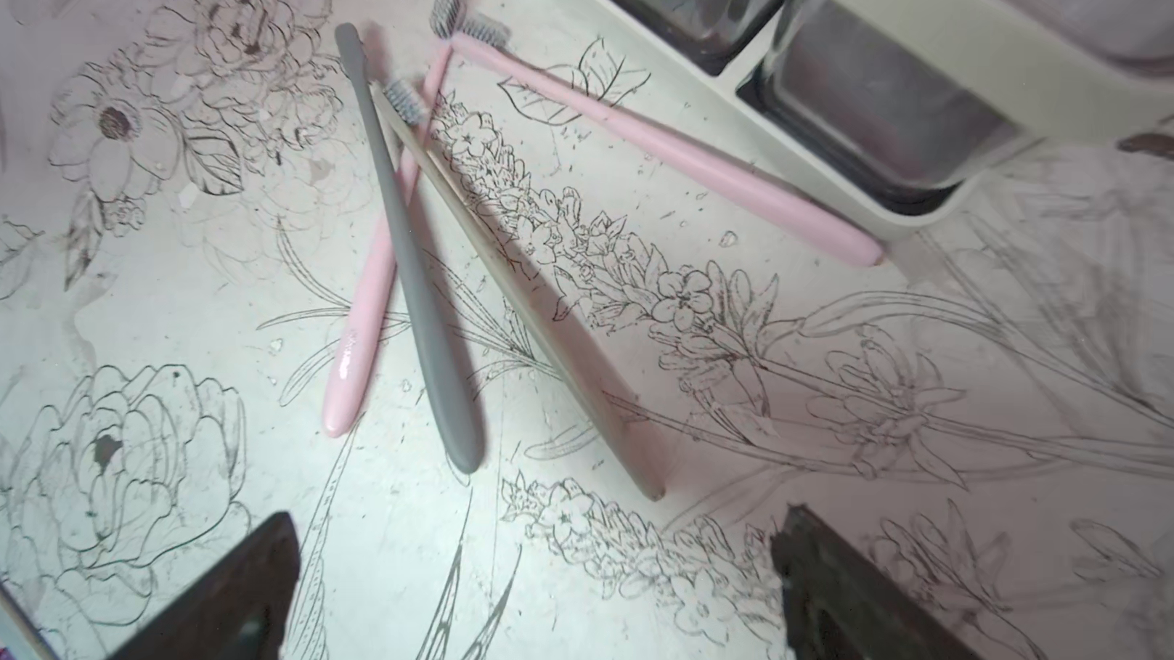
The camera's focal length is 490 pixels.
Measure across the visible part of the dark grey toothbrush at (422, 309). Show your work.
Actual size ~ 19.5 cm
Endpoints: (338, 26), (471, 471)
Size in pixels = sqrt((471 - 338)**2 + (471 - 26)**2) = 464 px
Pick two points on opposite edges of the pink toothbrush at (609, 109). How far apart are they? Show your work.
Actual size ~ 18.3 cm
Endpoints: (460, 28), (880, 257)
Size in pixels = sqrt((880 - 460)**2 + (257 - 28)**2) = 478 px
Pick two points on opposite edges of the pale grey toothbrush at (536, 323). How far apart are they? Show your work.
Actual size ~ 17.4 cm
Endpoints: (389, 88), (639, 488)
Size in pixels = sqrt((639 - 389)**2 + (488 - 88)**2) = 472 px
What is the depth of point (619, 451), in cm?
16.7
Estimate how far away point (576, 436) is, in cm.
18.2
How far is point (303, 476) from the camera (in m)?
0.20
